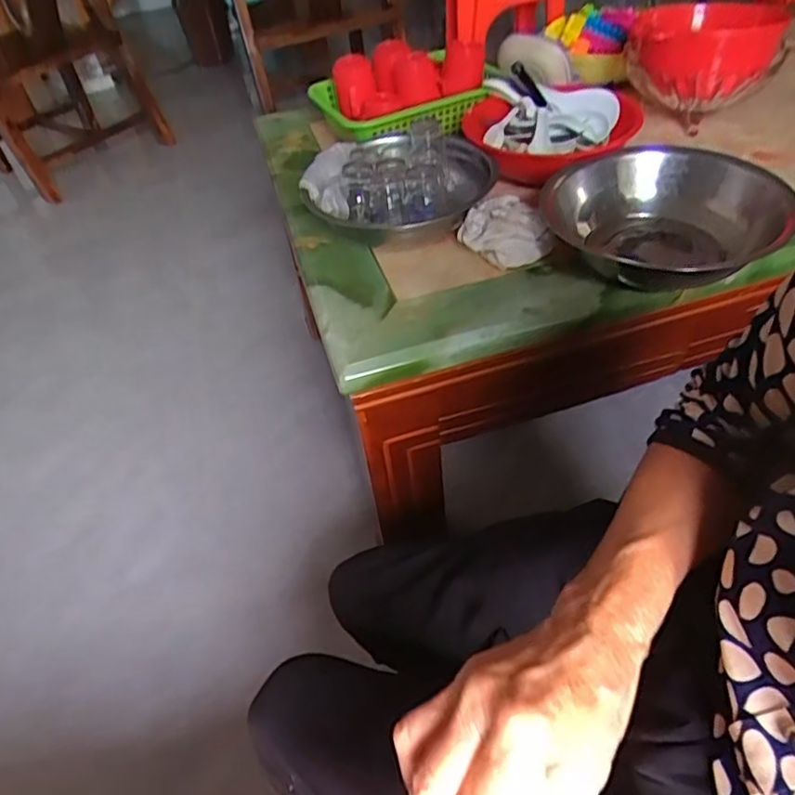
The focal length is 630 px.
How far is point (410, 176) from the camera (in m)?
0.821
